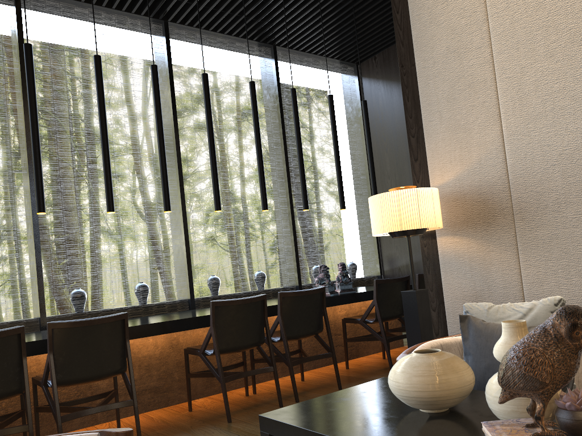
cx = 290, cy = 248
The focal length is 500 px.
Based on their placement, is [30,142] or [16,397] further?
[30,142]

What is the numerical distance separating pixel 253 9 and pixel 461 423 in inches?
231

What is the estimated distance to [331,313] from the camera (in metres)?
5.12

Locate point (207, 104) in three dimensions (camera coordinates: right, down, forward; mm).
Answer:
(-756, -1297, 4539)

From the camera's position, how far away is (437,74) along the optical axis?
9.27ft

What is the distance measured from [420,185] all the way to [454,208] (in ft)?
0.87

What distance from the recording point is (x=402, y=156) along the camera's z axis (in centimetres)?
691

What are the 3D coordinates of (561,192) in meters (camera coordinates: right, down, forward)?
(1.25, -0.25, 2.32)

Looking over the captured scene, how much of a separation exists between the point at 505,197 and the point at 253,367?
2.44 metres

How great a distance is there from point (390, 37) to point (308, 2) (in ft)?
5.15

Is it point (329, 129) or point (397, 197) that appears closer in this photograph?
point (397, 197)

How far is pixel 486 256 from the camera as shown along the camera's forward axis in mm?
2647

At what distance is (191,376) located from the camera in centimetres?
378

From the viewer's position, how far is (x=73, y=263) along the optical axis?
1712 centimetres

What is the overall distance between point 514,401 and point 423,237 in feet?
6.05

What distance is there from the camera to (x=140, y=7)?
5.50 meters

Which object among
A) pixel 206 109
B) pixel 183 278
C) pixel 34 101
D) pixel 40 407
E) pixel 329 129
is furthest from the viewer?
pixel 329 129

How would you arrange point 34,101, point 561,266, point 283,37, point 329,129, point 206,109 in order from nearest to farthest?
point 561,266, point 34,101, point 206,109, point 283,37, point 329,129

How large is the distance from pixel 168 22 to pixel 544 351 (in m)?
5.76

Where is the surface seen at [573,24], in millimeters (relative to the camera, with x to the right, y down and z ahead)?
(1258, -996, 2243)

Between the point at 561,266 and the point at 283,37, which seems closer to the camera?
the point at 561,266

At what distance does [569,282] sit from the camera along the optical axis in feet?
7.60

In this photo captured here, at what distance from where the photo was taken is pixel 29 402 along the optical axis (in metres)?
2.74
